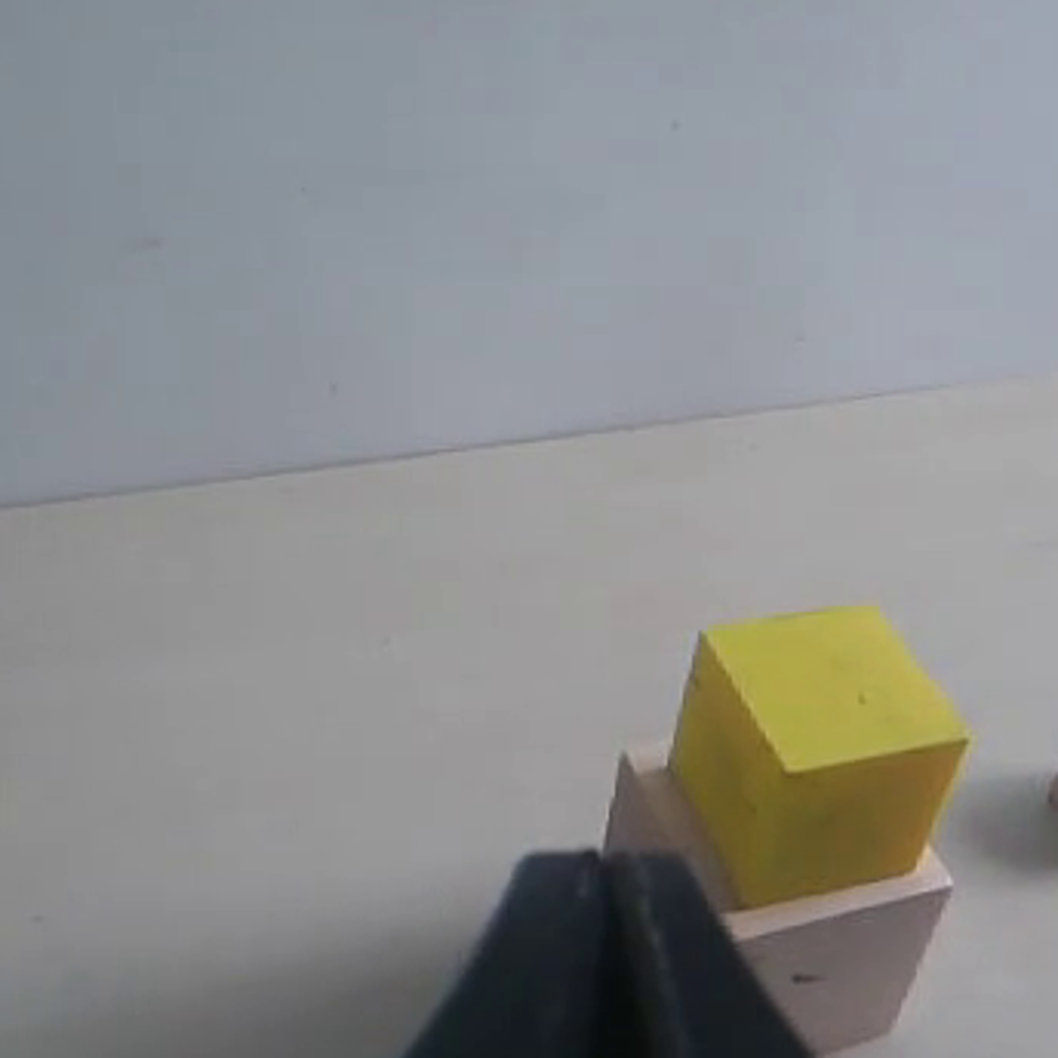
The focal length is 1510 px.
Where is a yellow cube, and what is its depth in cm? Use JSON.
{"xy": [816, 751], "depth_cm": 41.7}
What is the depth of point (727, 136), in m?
0.686
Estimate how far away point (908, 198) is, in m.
0.751
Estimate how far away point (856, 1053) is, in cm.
50.5
